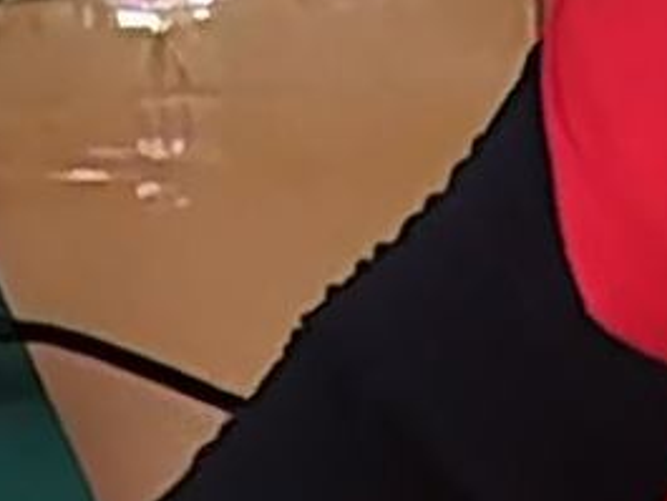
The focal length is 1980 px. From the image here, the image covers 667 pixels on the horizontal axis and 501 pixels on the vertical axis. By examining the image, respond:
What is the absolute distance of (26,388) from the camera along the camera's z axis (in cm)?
52.0

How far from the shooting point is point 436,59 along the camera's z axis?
105.6cm

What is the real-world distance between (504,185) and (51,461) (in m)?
0.182

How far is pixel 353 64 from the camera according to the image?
3.389 ft

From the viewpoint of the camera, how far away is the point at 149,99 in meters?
1.005

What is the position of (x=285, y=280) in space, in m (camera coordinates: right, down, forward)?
(-0.026, 0.016, 1.061)

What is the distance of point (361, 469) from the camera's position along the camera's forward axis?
1.240 feet

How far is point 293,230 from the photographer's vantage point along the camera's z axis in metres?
1.055

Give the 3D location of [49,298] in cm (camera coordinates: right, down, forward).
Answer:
(-14.5, 2.5, 100.9)

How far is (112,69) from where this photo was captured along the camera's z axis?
98.6cm

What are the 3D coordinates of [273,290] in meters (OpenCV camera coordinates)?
(-0.032, 0.021, 1.058)

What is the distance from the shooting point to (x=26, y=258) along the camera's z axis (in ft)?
3.276

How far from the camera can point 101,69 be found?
3.222 feet
